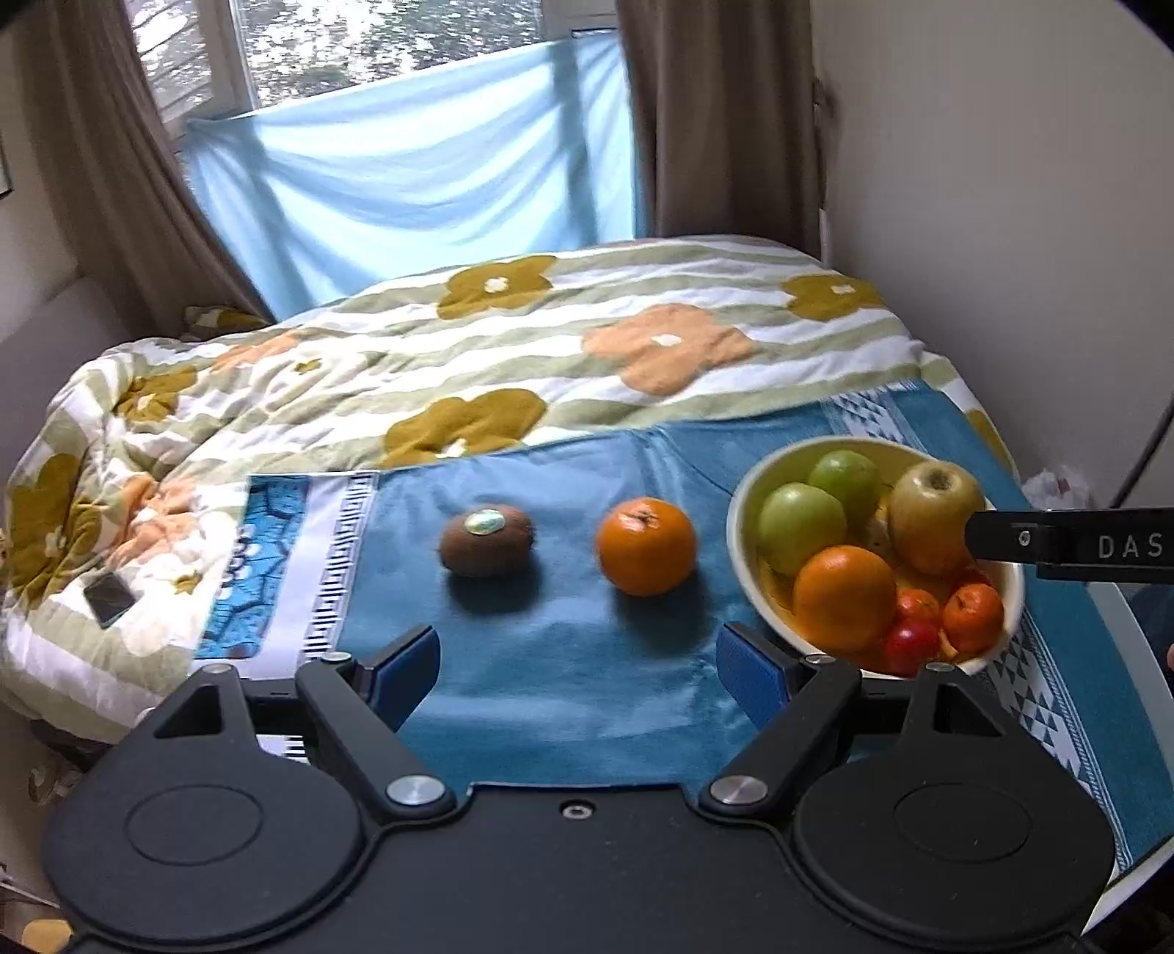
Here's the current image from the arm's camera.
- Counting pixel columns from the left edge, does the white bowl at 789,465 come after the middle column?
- Yes
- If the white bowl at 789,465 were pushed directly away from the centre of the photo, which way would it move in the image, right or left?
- Right
